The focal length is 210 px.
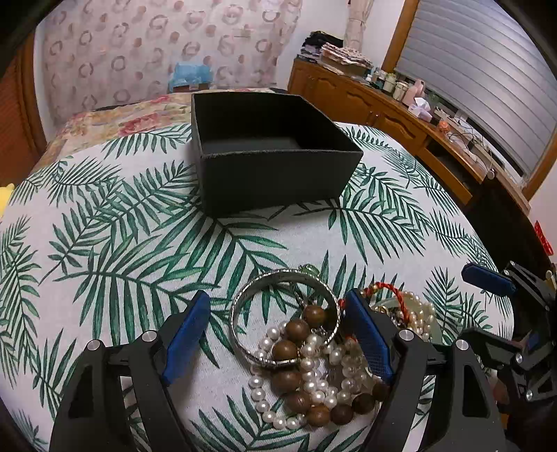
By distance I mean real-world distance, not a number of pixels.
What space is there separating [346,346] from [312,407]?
0.139 ft

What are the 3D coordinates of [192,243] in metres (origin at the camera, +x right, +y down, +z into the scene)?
(-0.060, 0.005, 0.142)

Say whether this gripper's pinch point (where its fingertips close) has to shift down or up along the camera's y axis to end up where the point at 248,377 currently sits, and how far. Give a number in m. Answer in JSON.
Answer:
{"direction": "down", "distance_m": 0.045}

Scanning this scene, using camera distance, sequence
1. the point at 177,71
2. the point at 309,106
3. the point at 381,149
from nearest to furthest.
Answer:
the point at 309,106, the point at 381,149, the point at 177,71

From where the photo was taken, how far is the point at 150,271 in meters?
0.12

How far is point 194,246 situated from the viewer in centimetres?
14.2

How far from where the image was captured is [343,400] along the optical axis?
3.43 inches

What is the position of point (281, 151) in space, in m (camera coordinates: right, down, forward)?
(0.002, -0.054, 0.129)

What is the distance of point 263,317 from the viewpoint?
0.408 ft

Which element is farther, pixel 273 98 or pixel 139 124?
pixel 139 124

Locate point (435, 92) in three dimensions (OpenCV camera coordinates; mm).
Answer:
(1186, -1089, 1001)

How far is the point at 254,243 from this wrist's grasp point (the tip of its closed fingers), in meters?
0.04

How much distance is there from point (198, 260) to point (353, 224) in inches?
5.35

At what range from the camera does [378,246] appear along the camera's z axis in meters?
0.18

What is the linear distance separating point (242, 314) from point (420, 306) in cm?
12.2

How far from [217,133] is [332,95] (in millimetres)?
1624

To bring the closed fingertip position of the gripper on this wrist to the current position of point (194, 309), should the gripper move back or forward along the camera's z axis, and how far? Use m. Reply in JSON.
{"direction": "back", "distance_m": 0.036}

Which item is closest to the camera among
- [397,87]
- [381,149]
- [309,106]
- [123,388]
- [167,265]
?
[123,388]

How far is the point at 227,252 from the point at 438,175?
1.23m

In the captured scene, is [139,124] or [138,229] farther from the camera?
[139,124]

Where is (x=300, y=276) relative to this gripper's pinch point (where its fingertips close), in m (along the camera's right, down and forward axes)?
(0.014, -0.010, 0.003)

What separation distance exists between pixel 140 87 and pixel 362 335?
2114 mm

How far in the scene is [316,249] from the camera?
0.16 m

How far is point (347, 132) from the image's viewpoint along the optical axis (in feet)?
1.04

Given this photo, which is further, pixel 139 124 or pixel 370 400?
pixel 139 124

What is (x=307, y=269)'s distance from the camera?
14.7cm

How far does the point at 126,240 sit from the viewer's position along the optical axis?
0.13 metres
